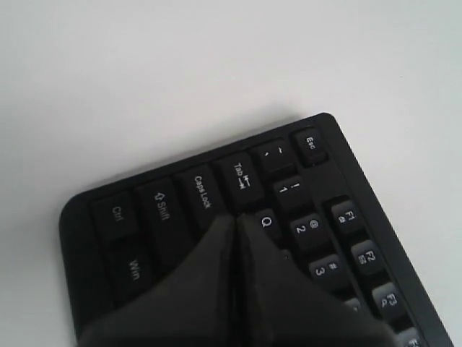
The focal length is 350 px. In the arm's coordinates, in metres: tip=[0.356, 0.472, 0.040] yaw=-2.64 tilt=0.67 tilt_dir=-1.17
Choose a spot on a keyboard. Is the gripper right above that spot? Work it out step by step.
Keyboard: at (294, 175)
Going straight down, the gripper lands at: (222, 262)
Error right in the image ≈ 0.031 m
Error up in the image ≈ 0.040 m
Image right, in the arm's axes = (cos(yaw), sin(yaw)) = (cos(-2.64), sin(-2.64)) = (-0.877, -0.481)
Image up, in the arm's axes = (-sin(yaw), cos(yaw)) = (0.481, -0.877)
Move = error right × image right + error up × image up = 0.031 × (-0.877, -0.481) + 0.040 × (0.481, -0.877) = (-0.008, -0.050) m
Target = tip + move = (0.356, 0.472) + (-0.008, -0.050) = (0.348, 0.422) m
Distance to move = √((-0.008)² + (-0.050)²) = 0.051 m
Lined up (within 0.02 m)? 0.051 ≥ 0.02, so no
